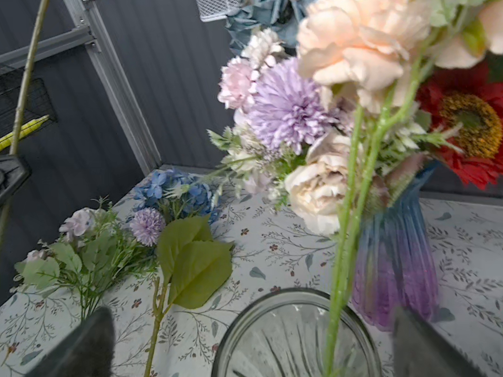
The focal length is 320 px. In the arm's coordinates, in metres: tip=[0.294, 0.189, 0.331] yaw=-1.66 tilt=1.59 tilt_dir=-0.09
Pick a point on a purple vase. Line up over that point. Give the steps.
Purple vase: at (396, 260)
Going straight down, the gripper lands: below the picture
Error right in the picture ≈ 0.108 m
Error up in the picture ≈ 0.193 m
Picture right, in the arm's axes = (cos(yaw), sin(yaw)) = (cos(-1.66), sin(-1.66)) = (-0.089, -0.996)
Picture up, in the arm's axes = (-sin(yaw), cos(yaw)) = (0.996, -0.089)
Move = error right * picture right + error up * picture up = 0.108 * (-0.089, -0.996) + 0.193 * (0.996, -0.089) = (0.183, -0.125) m
Target = tip + move = (0.294, 0.189) + (0.183, -0.125) = (0.477, 0.064) m
Distance to move = sqrt(0.183^2 + (-0.125)^2) = 0.222 m
Lined up before moving (within 0.02 m)? 0.222 >= 0.02, so no
